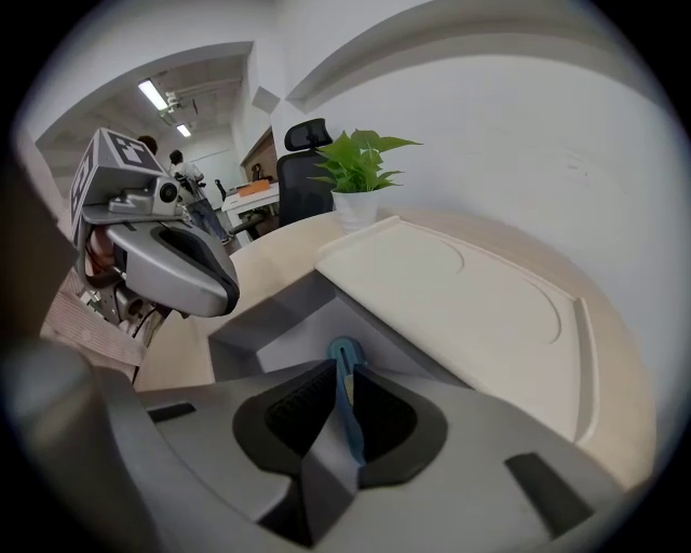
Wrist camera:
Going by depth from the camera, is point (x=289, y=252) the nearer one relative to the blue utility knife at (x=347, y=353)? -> no
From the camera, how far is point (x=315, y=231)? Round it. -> 41 centimeters
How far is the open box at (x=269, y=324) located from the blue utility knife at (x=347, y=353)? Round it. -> 8 centimeters
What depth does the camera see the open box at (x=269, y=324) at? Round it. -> 15 centimeters
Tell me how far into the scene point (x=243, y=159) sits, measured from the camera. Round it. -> 317 centimeters
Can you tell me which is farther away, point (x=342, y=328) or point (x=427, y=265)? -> point (x=342, y=328)
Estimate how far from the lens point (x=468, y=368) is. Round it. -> 7 centimeters
